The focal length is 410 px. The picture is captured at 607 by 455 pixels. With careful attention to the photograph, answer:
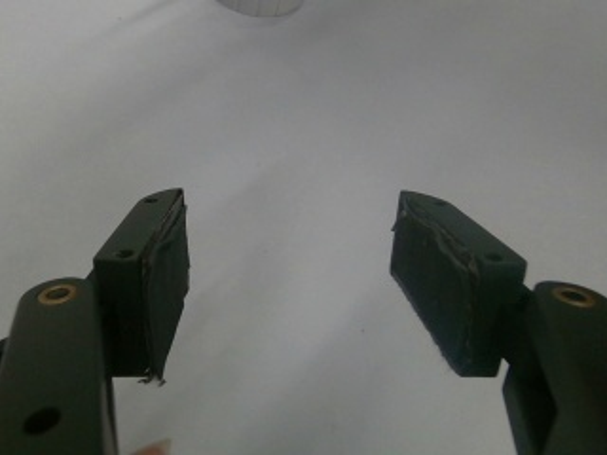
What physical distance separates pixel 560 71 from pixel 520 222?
11.1 cm

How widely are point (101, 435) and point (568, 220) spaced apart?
225 mm

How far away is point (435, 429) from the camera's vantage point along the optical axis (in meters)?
0.157

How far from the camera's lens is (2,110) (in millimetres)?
153

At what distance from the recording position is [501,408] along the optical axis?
16.7 cm

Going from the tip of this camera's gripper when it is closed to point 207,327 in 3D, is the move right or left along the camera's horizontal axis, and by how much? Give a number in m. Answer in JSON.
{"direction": "left", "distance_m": 0.029}

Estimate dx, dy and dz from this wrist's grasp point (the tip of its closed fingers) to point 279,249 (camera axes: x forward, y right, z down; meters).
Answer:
(0.057, -0.004, 0.013)

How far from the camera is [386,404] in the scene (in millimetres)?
155

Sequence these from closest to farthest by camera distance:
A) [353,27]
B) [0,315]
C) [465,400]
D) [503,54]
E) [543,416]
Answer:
1. [543,416]
2. [0,315]
3. [465,400]
4. [353,27]
5. [503,54]

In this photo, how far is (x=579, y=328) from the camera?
0.068m

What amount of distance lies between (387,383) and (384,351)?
12 millimetres

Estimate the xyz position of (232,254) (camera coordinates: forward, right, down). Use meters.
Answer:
(0.158, -0.028, 0.011)

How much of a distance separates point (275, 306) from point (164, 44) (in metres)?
0.130

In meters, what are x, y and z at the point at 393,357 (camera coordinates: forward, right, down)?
(0.162, 0.034, 0.050)

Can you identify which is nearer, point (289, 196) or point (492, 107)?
point (289, 196)

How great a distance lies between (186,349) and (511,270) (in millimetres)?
107

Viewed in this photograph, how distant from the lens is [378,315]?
16.6 cm

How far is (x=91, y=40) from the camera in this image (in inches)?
6.89

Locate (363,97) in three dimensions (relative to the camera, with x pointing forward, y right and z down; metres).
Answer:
(0.204, 0.029, -0.063)

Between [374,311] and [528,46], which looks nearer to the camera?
[374,311]

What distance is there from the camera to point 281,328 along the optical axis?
0.154m

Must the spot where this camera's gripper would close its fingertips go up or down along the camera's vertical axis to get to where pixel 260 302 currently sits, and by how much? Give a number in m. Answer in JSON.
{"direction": "down", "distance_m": 0.033}

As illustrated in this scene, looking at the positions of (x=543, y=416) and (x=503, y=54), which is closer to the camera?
(x=543, y=416)

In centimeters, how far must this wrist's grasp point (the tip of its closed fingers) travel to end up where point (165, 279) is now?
3.7

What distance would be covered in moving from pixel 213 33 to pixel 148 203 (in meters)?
0.133

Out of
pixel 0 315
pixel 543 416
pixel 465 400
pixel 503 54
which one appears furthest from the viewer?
pixel 503 54

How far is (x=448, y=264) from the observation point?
87mm
